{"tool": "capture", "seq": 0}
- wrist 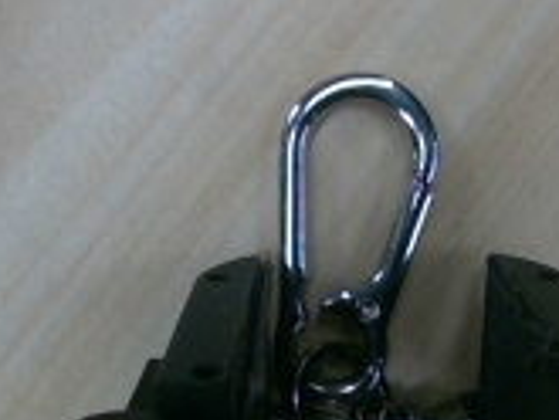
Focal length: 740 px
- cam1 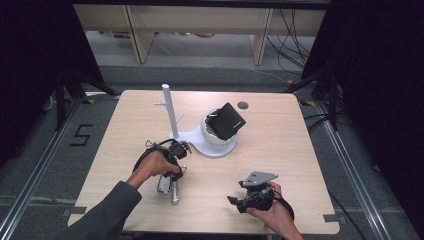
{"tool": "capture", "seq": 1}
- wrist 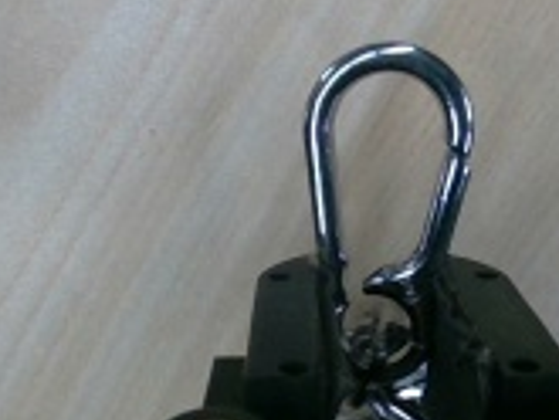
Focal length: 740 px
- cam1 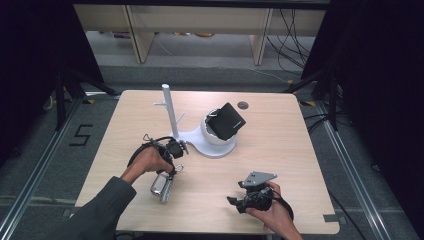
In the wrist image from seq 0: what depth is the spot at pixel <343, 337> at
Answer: approx. 4.0 in
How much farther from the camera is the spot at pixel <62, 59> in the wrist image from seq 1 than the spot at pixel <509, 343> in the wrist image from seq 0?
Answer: 1.9 in
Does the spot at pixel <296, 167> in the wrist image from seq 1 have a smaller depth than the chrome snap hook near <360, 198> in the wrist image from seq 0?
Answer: no
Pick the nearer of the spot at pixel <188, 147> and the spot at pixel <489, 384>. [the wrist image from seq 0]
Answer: the spot at pixel <489, 384>
